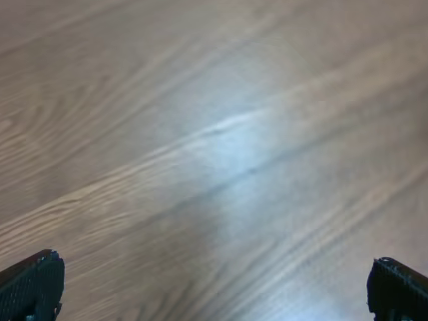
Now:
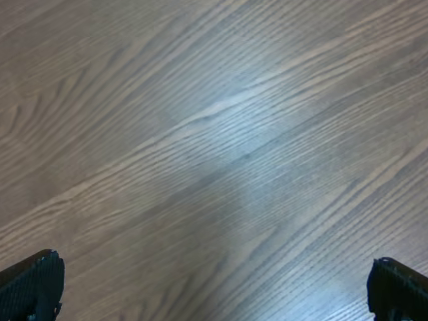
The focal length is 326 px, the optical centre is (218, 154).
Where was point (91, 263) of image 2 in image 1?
[93, 263]
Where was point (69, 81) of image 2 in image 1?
[89, 87]
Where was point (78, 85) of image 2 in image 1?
[97, 92]
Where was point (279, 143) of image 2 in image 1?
[283, 161]
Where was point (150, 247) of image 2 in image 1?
[153, 252]
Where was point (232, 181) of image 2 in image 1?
[237, 193]
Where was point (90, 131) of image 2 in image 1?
[105, 135]
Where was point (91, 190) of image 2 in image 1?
[100, 192]
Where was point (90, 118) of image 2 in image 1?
[106, 123]
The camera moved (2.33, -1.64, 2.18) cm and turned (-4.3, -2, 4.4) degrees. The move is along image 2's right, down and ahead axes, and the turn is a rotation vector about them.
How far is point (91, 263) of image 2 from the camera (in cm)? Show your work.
Same point in image 1: (93, 263)
Lens distortion: small
With the camera's turn undone = (93, 263) rotated by (4.3, 2, -4.4) degrees = (116, 244)
Disparity in x = 116 - 91 = 25 px
Pixels from centre = 116 - 218 = -102 px
Depth = (focal length * move right - pixels from centre * move ahead) / disparity = (326 * 2.33 - (-102) * 2.18) / 25 = (759.58 - (-222.36)) / 25 = 981.94 / 25 = 39.3 cm
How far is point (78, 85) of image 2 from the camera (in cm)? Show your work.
Same point in image 1: (97, 92)
Lens distortion: small
With the camera's turn undone = (97, 92) rotated by (4.3, 2, -4.4) degrees = (103, 76)
Disparity in x = 103 - 78 = 25 px
Pixels from centre = 103 - 218 = -115 px
Depth = (focal length * move right - pixels from centre * move ahead) / disparity = (326 * 2.33 - (-115) * 2.18) / 25 = (759.58 - (-250.7)) / 25 = 1010.28 / 25 = 40.4 cm
